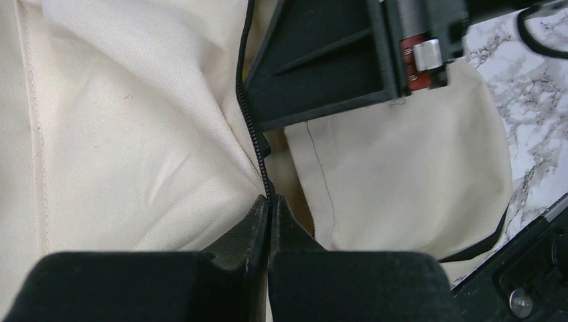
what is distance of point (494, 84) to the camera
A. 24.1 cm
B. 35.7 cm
B

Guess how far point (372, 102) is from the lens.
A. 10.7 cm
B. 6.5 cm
A

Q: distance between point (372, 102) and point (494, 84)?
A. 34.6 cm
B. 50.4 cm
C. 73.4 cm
A

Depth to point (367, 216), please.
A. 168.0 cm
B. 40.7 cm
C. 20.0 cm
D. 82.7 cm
C

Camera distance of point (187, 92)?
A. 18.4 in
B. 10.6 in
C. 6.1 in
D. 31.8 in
C

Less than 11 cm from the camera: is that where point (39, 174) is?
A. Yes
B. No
B

